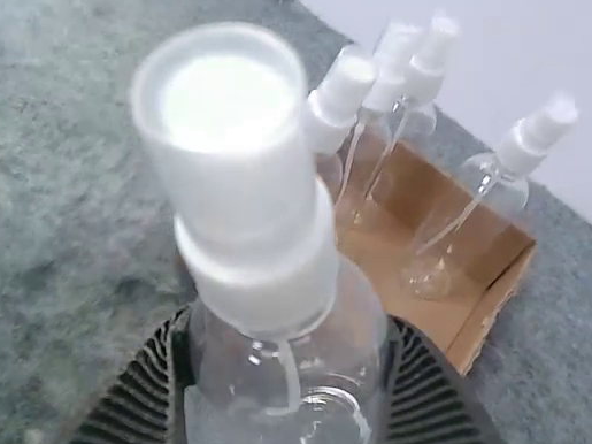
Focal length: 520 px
- From this vantage point, how far off is the point at (266,351) in cm?
- 10.3 cm
- The point at (299,391) vs the point at (323,37), which is nearer the lens?
- the point at (299,391)
- Camera-to-point at (584,211) range in cm?
- 45.2 cm
- For my depth test, please say which of the point at (522,242) and the point at (189,327) is the farther object.
- the point at (522,242)
- Depth of the point at (267,349) from the viewer in cm?
- 10.3 cm
